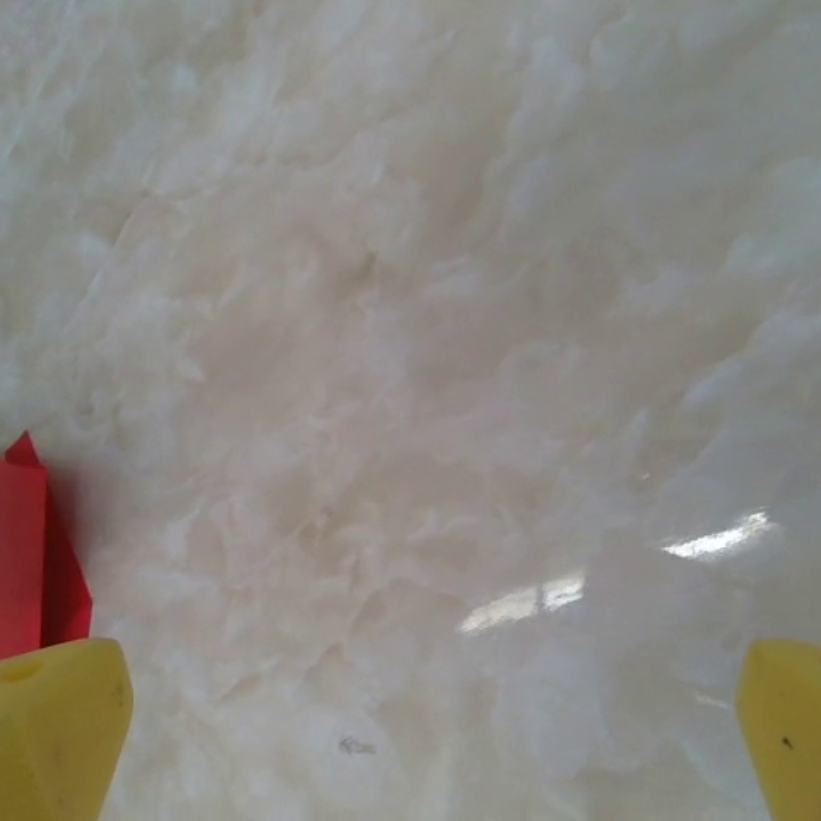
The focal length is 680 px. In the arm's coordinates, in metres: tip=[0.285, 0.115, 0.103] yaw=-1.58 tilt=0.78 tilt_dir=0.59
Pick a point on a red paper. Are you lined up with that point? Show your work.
Red paper: pixel (29, 602)
Spot straight below the gripper: (611, 604)
Gap right in the picture ≈ -0.241 m
Gap up in the picture ≈ -0.010 m
Picture right, in the arm's axes = (cos(yaw), sin(yaw)) = (cos(-1.58), sin(-1.58)) = (-0.009, -1.000)
Picture up, in the arm's axes = (-sin(yaw), cos(yaw)) = (1.000, -0.009)
Move = gap right · picture right + gap up · picture up = -0.241 · (-0.009, -1.000) + (-0.010) · (1.000, -0.009) = (-0.008, 0.241) m
Goal = tip + move = (0.285, 0.115) + (-0.008, 0.241) = (0.277, 0.356) m
Distance to move = √((-0.008)² + 0.241²) = 0.241 m
Lined up (within 0.02 m)? 0.241 ≥ 0.02, so no
